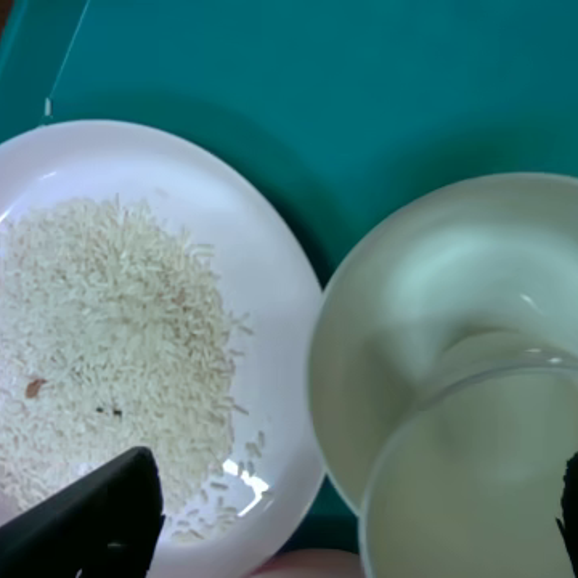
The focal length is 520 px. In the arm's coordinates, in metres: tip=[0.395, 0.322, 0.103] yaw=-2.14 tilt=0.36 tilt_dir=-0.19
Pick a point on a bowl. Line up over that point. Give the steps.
Bowl: pixel (525, 289)
Where the gripper would land: (395, 361)
Gap right in the picture ≈ 0.044 m
Gap up in the picture ≈ 0.026 m
Picture right, in the arm's axes = (cos(yaw), sin(yaw)) = (cos(-2.14), sin(-2.14)) = (-0.539, -0.842)
Picture up, in the arm's axes = (-sin(yaw), cos(yaw)) = (0.842, -0.539)
Move = gap right · picture right + gap up · picture up = 0.044 · (-0.539, -0.842) + 0.026 · (0.842, -0.539) = (-0.002, -0.051) m
Target = tip + move = (0.395, 0.322) + (-0.002, -0.051) = (0.393, 0.271) m
Distance to move = √((-0.002)² + (-0.051)²) = 0.051 m
Lined up before the move (within 0.02 m)? 0.051 ≥ 0.02, so no
